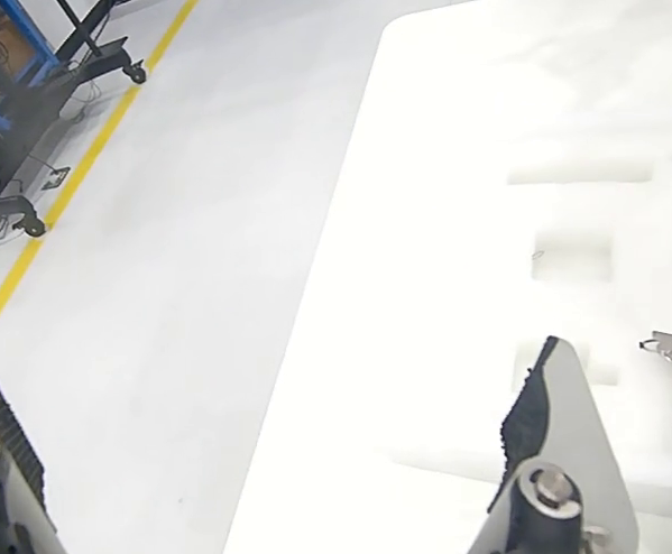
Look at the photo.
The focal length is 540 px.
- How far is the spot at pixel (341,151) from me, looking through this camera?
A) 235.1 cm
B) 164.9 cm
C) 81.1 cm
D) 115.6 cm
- B
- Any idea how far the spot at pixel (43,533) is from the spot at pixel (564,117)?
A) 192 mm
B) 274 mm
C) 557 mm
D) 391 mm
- C
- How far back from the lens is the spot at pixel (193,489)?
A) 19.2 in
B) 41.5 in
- B
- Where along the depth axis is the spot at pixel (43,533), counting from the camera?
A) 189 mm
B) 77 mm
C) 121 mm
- B
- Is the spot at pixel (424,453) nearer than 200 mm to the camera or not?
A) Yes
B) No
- B
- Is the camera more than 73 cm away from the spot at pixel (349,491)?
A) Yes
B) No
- B
